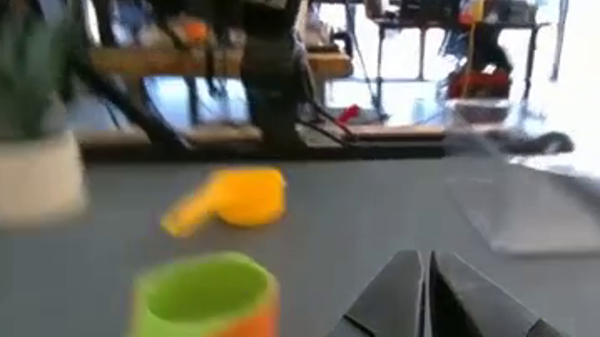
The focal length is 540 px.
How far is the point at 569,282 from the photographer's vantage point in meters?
0.465

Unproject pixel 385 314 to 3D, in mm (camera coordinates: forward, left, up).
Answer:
(76, -12, -21)

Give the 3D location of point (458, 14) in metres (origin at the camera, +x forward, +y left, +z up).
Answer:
(4.153, -1.239, 1.204)

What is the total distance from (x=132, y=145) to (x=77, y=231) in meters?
0.241

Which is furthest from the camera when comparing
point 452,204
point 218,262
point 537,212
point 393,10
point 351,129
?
point 393,10

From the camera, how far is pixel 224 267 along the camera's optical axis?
1.305 feet

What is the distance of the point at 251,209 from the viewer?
1.938 feet

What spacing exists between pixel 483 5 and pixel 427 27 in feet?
1.583

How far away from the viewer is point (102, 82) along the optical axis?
0.790 metres

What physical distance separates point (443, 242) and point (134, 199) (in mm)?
365

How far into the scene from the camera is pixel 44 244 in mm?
576

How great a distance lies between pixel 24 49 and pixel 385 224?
41.5cm

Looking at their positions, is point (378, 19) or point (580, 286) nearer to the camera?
point (580, 286)

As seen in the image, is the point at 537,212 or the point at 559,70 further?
the point at 559,70

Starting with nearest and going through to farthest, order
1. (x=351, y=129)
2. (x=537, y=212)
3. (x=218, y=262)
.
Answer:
1. (x=218, y=262)
2. (x=537, y=212)
3. (x=351, y=129)

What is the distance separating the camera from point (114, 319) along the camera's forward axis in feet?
1.463

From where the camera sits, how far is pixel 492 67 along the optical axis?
421.3 centimetres

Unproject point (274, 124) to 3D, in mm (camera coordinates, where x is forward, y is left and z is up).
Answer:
(788, 31, 62)

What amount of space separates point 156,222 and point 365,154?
333mm

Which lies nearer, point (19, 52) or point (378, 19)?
point (19, 52)

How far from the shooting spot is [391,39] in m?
4.196

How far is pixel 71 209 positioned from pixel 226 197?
0.636 feet

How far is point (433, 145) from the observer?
828 millimetres
